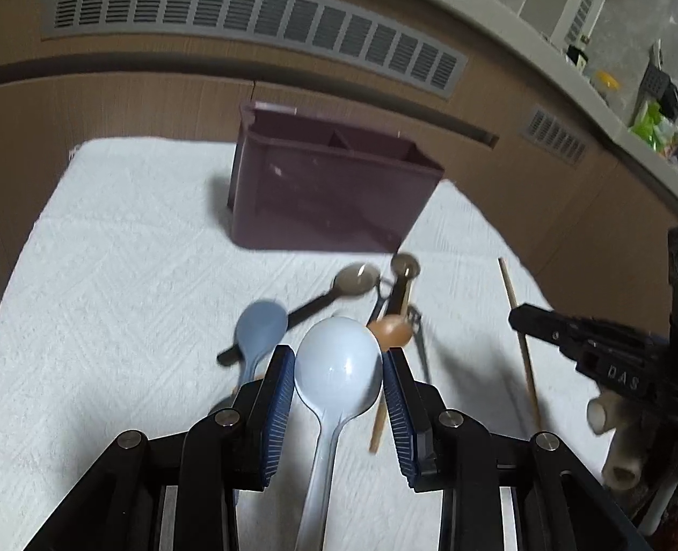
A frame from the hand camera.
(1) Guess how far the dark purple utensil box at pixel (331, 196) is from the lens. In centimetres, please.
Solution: 26.4 cm
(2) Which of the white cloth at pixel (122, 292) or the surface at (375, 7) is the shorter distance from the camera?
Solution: the white cloth at pixel (122, 292)
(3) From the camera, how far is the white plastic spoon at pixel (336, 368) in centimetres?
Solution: 12.1 cm
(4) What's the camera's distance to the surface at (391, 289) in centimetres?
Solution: 30.4 cm
